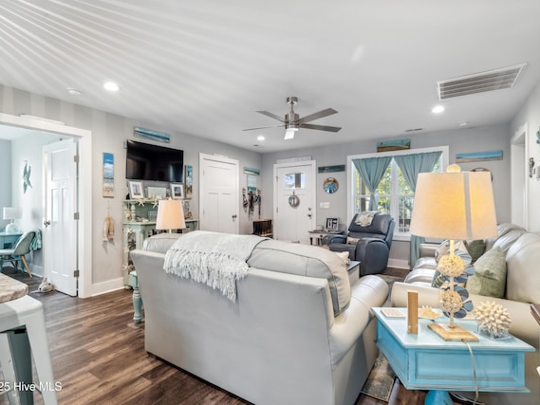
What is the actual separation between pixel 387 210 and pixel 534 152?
269 centimetres

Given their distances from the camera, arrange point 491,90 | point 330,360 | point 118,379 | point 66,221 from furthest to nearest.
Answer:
point 66,221 > point 491,90 > point 118,379 > point 330,360

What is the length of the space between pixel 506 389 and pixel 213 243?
5.12 ft

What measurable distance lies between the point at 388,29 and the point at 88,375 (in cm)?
327

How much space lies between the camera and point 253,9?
175cm

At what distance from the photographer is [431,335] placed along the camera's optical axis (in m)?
1.25

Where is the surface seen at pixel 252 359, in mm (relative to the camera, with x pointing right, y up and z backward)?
(-94, -887, -1532)

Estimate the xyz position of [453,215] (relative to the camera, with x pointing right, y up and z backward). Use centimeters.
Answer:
(81, -6, -117)

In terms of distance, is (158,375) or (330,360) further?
(158,375)

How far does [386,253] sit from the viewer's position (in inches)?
176

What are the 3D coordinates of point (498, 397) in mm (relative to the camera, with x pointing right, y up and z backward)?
(1283, -1096, -1477)

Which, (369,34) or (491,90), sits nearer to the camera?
(369,34)

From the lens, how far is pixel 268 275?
4.47ft

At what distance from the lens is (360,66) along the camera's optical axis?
8.14 feet

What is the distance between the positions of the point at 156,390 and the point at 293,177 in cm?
521

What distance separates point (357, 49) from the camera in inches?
86.8

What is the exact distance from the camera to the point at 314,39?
6.81 feet

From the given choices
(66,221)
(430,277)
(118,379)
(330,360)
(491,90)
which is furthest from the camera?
(66,221)

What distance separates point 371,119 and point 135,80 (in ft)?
10.4

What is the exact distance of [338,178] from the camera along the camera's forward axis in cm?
585

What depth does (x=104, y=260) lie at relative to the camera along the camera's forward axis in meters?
3.80

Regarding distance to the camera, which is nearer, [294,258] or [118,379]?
[294,258]

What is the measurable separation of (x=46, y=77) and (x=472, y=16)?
371 cm
